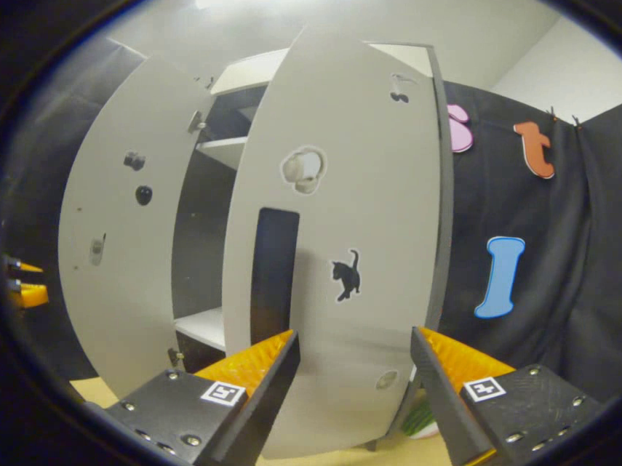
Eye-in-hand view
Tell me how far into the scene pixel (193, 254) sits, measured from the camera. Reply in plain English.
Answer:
I'd estimate 509 millimetres.
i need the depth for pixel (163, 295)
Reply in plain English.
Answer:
Its depth is about 401 millimetres.
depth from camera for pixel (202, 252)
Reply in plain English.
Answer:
I'd estimate 538 millimetres.
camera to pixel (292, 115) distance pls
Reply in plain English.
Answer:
Pixel (292, 115) sits about 232 millimetres away.
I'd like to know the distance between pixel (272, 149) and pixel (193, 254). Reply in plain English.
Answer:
The distance is about 402 millimetres.
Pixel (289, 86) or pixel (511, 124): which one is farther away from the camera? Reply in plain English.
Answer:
It's pixel (511, 124).
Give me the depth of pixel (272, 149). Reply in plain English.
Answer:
Pixel (272, 149) sits about 227 millimetres away.
